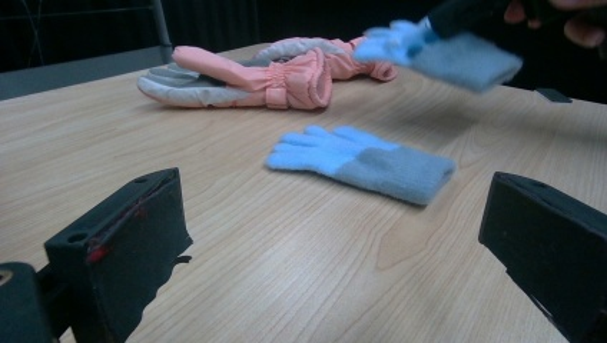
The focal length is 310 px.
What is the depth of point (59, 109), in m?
0.35
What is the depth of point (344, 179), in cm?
22.0
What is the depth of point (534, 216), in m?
0.07
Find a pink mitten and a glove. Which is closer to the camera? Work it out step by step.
Pink mitten: pixel (287, 47), depth: about 38.6 cm
Glove: pixel (387, 167), depth: about 21.6 cm
Depths: 21.6 < 38.6
Closer: glove
